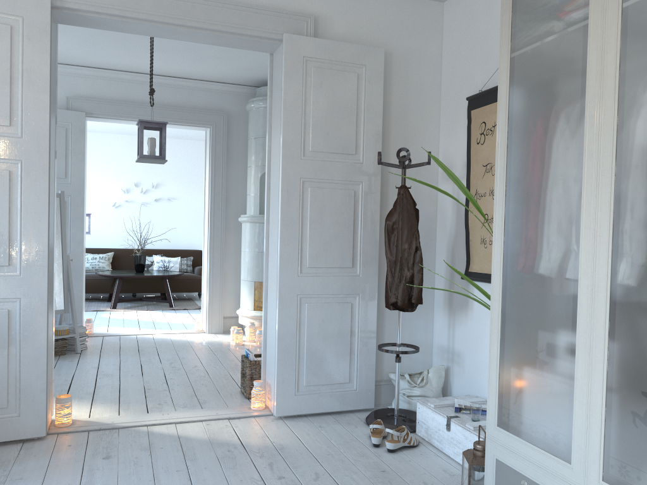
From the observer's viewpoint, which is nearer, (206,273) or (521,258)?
(521,258)

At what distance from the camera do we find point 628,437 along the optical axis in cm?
337

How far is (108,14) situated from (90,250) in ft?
22.9

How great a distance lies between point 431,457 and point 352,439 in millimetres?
465

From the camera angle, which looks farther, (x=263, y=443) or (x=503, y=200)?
(x=263, y=443)

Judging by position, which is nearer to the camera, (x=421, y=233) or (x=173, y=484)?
(x=173, y=484)

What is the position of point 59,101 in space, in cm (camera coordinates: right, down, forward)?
(-272, -155, 577)

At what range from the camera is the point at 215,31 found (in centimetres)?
331

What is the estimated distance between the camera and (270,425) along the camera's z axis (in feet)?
11.0

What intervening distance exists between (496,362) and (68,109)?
17.3 feet

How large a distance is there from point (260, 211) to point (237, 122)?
3.74ft

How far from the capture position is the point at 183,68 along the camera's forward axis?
573cm

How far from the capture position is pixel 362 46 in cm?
354

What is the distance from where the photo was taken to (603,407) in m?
1.60

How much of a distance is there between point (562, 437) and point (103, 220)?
8.18m

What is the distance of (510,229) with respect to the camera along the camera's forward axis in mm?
4610

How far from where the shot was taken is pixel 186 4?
10.5 ft

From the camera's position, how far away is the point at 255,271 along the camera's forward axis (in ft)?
19.7

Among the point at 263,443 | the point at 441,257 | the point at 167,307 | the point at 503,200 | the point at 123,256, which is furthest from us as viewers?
the point at 123,256

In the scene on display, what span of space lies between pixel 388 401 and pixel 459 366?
0.55m

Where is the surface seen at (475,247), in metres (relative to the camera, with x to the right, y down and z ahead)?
(0.92, -0.03, 3.40)

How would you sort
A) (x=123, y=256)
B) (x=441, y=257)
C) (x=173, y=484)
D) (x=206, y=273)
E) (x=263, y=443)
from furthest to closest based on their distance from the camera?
1. (x=123, y=256)
2. (x=206, y=273)
3. (x=441, y=257)
4. (x=263, y=443)
5. (x=173, y=484)

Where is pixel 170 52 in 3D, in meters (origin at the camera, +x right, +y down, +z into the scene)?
(-1.43, -1.87, 5.22)
